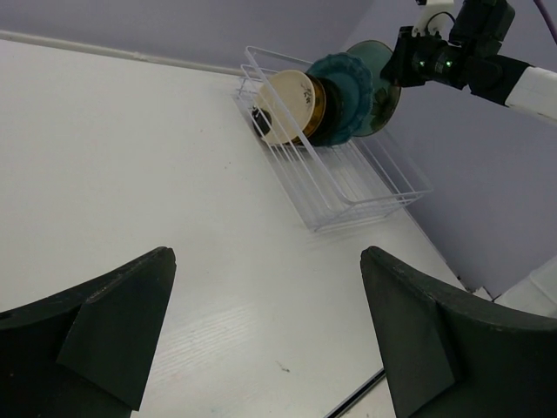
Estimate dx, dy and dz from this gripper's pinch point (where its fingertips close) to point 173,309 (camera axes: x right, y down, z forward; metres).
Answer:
(-0.123, 0.098, 0.257)

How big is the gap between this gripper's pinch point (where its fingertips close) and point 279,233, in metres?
0.424

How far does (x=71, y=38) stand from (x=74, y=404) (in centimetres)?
72.0

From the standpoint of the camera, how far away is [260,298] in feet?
1.566

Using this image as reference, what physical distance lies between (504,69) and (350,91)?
302 millimetres

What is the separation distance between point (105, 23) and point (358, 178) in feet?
1.991

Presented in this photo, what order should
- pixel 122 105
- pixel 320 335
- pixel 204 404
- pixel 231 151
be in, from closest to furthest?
pixel 204 404 < pixel 320 335 < pixel 122 105 < pixel 231 151

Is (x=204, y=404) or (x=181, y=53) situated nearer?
(x=204, y=404)

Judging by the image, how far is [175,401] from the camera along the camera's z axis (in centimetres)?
34.9

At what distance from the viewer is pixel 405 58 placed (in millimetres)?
573

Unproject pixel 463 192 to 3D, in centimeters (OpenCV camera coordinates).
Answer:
(43.0, -5.0, 79.7)

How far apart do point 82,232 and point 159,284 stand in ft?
1.105

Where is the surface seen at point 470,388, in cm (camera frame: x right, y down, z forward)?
(3.8, 3.5, 6.7)

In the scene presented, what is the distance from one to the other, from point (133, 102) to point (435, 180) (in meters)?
0.696

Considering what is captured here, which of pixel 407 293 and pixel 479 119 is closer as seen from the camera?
pixel 407 293

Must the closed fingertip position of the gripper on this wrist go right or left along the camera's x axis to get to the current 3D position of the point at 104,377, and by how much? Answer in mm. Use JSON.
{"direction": "left", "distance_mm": 41}

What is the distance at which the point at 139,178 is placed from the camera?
495mm

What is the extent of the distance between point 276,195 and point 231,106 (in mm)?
243

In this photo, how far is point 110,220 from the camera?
17.03 inches

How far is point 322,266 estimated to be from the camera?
0.579 meters

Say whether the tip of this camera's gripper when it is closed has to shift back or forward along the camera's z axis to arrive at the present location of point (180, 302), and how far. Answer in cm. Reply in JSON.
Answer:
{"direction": "forward", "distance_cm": 26.6}

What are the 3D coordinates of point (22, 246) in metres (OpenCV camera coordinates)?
(-0.279, 0.035, 0.363)

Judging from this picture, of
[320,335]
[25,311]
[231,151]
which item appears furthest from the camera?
[231,151]

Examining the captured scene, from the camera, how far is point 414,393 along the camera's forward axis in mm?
92

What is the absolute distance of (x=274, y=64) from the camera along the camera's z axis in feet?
2.963

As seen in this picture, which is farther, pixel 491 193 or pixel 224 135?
pixel 491 193

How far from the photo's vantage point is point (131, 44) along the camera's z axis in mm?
673
